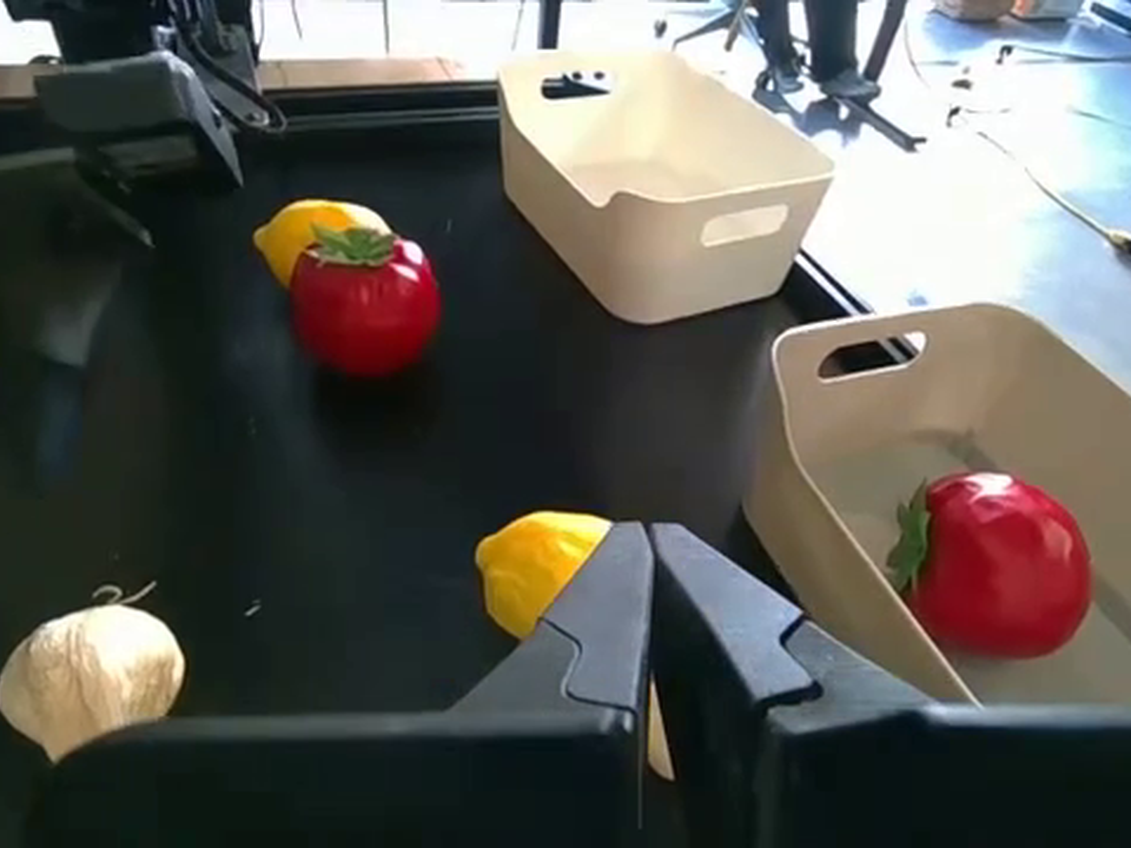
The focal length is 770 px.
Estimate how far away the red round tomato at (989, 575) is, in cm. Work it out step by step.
Real size ≈ 6.5 cm
Opposite edges: (989, 474), (989, 658)
Size in pixels = 658 - 474 = 184 px
Depth = focal length * real size / size in pixels = 770 * 6.5 / 184 = 27.2 cm
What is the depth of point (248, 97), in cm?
52.4
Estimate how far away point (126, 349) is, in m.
0.365
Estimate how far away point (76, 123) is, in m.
0.177
